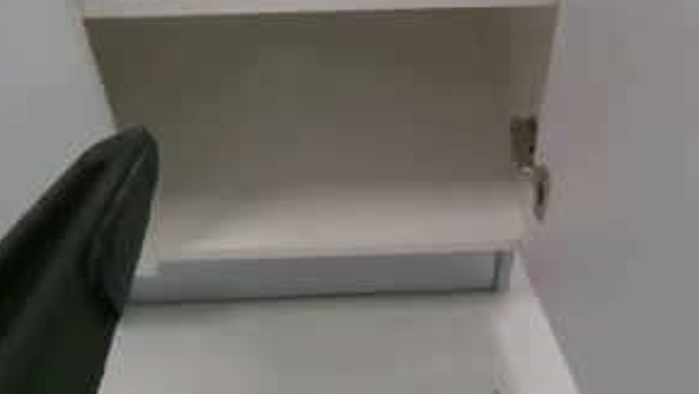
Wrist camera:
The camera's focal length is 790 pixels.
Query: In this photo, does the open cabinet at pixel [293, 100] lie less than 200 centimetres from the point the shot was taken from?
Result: Yep.
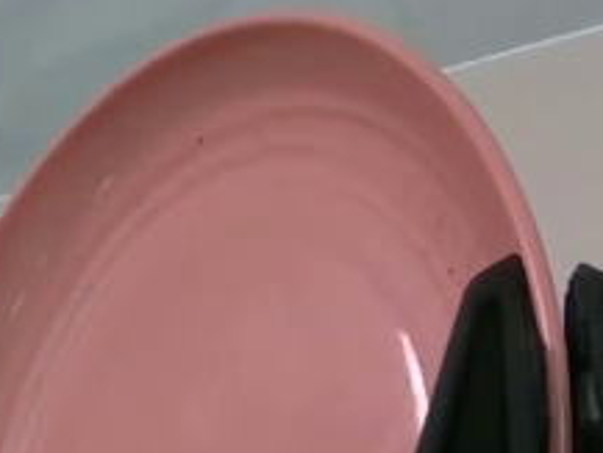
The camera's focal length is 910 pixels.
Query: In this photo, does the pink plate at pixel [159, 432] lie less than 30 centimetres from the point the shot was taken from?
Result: Yep.
